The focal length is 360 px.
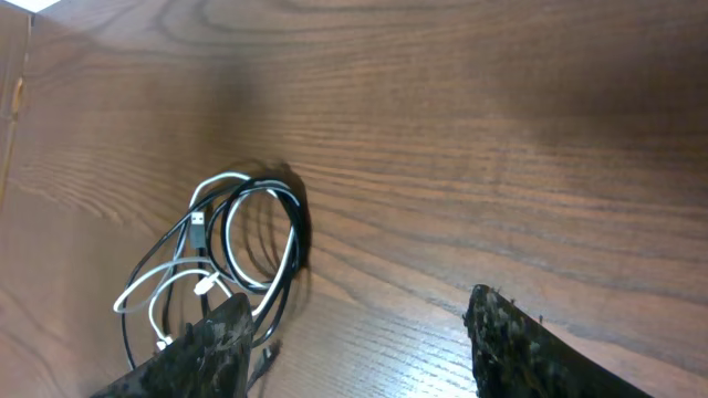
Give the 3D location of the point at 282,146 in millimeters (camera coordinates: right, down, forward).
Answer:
(-56, -42, 297)

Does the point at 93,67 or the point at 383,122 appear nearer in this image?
the point at 383,122

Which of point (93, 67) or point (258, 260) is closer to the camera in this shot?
point (258, 260)

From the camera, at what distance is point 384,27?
0.831 ft

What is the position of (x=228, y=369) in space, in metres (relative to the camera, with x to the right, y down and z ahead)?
(-0.029, 0.041, 0.085)

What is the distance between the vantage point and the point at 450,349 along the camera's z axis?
207 millimetres

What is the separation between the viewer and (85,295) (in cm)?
47.5

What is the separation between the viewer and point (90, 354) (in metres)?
0.452

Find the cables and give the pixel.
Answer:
(238,237)

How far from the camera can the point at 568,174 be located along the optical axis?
18.3 cm

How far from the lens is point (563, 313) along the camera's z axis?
0.585 feet

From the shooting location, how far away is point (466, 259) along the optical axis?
0.207m

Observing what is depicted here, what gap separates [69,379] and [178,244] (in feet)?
1.033

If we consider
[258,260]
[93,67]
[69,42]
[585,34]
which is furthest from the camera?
[69,42]

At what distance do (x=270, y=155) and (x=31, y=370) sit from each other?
1.907 feet

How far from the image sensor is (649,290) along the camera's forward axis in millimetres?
161

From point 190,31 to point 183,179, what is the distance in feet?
0.542
